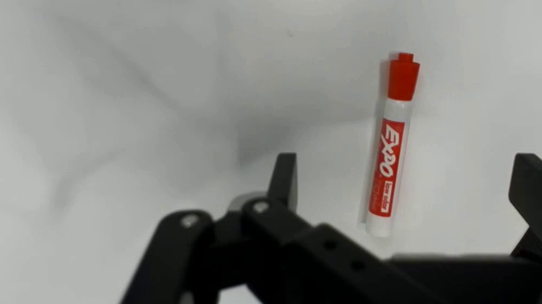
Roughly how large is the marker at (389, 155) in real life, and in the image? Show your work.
Real span ≈ 12.6 cm
Edge pixels: (377, 236), (406, 53)
Span in pixels = √((406 - 377)² + (236 - 53)²) = 185 px
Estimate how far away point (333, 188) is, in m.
0.272
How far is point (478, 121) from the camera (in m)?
0.267
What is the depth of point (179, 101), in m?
0.247
